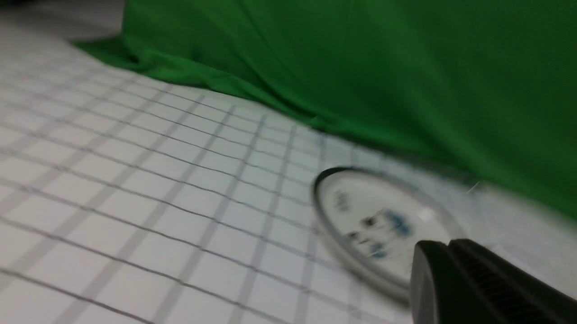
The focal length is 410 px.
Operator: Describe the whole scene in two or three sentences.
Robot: A round, pale, plate-like object with a dark rim and bluish patches rests on a white surface marked with a grid of dark lines. A green cloth hangs behind the surface, and part of a black gripper shows at the lower right. The image is somewhat blurry.
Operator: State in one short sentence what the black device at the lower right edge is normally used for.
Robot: It is normally used for grasping and holding objects.
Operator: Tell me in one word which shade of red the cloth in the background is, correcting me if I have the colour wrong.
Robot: Green
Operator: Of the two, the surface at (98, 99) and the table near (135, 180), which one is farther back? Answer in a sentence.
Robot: It would be the surface at (98, 99).
